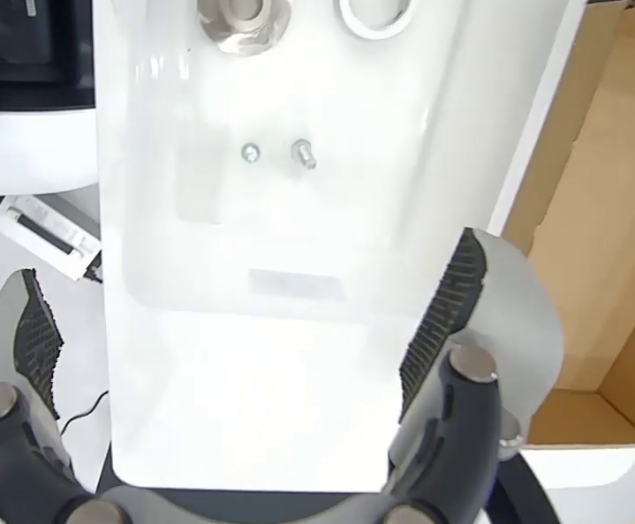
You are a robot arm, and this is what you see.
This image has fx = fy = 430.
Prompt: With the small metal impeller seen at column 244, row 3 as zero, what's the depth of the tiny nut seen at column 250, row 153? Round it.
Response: 6 centimetres behind.

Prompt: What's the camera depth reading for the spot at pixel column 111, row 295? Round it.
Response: That's 32 centimetres.

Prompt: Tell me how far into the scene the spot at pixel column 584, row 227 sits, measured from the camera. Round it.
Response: Around 37 centimetres.

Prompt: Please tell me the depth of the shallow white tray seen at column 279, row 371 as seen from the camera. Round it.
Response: Depth: 38 centimetres.

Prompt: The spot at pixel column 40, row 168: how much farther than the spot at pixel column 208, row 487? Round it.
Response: The spot at pixel column 40, row 168 is 17 centimetres farther back.

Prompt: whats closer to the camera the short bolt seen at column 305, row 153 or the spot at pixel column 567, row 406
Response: The short bolt seen at column 305, row 153, it seems.

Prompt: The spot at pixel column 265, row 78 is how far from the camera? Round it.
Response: Looks like 27 centimetres.

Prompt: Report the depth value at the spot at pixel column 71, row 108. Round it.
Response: Depth: 58 centimetres.

